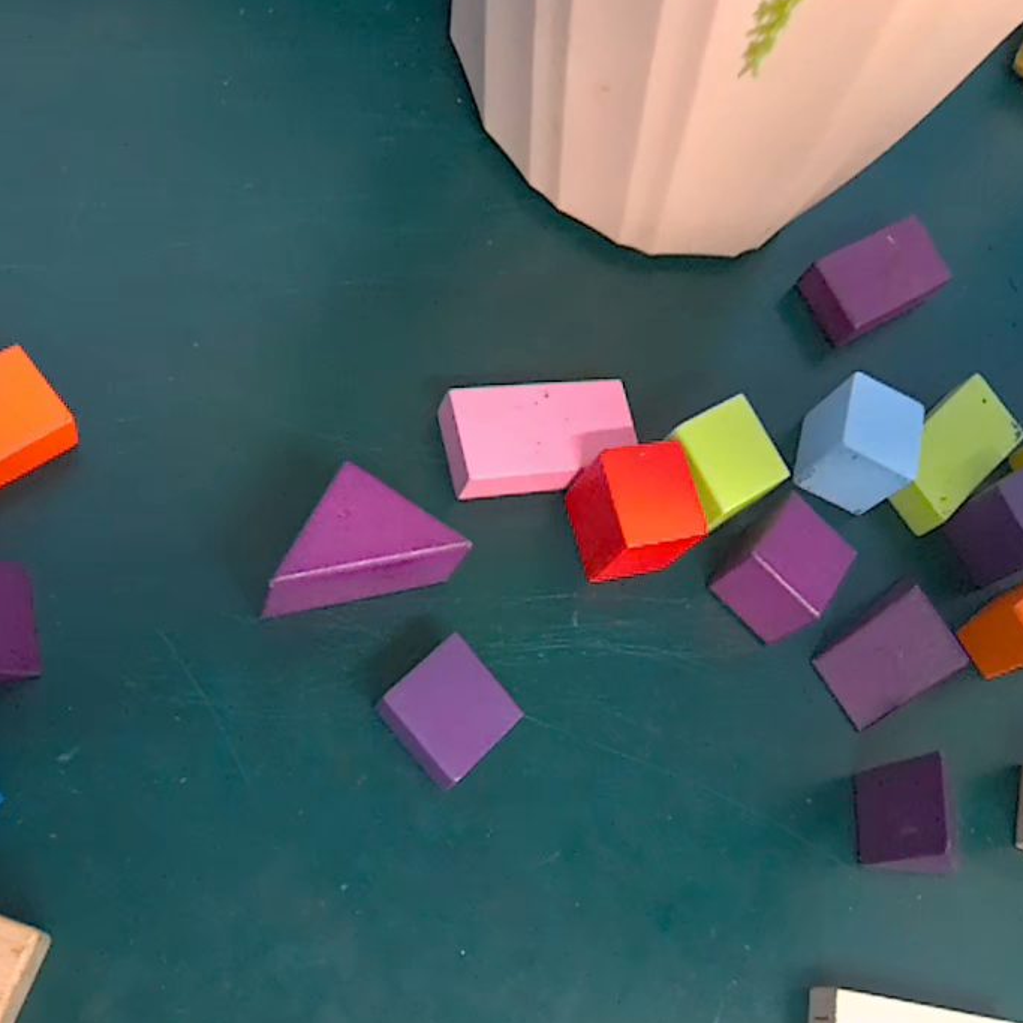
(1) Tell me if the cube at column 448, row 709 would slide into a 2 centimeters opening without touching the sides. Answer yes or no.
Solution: No.
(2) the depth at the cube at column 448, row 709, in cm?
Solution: About 27.8 centimeters.
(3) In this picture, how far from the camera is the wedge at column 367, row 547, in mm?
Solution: About 268 millimeters.
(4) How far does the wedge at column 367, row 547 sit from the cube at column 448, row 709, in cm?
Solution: About 4.7 centimeters.
